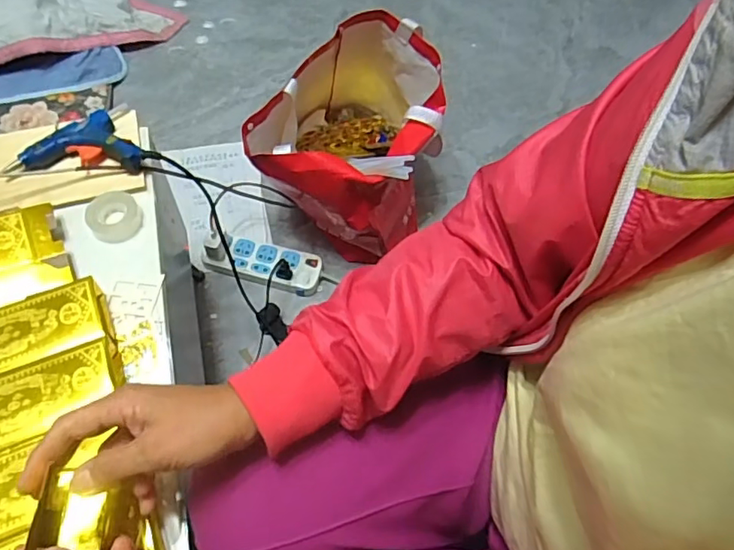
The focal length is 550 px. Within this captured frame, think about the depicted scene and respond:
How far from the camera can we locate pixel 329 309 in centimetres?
39.3

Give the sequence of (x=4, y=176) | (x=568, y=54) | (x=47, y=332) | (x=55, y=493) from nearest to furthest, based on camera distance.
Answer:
(x=55, y=493) < (x=47, y=332) < (x=4, y=176) < (x=568, y=54)

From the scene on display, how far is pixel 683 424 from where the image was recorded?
0.252m

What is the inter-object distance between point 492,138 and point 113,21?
84.7 cm

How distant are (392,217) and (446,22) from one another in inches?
24.65

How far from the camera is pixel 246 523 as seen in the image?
0.403 m

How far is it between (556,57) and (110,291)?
118.5 cm

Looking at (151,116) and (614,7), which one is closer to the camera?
(151,116)

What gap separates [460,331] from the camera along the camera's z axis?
39.9cm

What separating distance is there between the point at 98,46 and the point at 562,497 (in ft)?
3.899

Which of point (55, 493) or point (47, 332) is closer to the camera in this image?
point (55, 493)

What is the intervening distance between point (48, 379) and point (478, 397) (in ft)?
1.180

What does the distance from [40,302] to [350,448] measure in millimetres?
306

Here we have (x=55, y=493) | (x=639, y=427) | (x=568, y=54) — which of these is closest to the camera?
(x=639, y=427)

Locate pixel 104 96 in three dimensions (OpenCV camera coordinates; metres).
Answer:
(-0.537, -0.364, 1.066)

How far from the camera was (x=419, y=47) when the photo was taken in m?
0.847

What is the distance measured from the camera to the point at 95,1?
1.125m

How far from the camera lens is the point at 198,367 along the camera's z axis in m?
0.884

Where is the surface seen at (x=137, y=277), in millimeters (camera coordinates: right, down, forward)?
(-233, 2, 545)

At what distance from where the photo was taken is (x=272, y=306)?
91.0 cm

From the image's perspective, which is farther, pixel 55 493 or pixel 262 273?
pixel 262 273

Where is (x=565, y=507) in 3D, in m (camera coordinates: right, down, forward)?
(0.119, 0.139, 0.358)

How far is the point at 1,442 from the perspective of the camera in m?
0.426
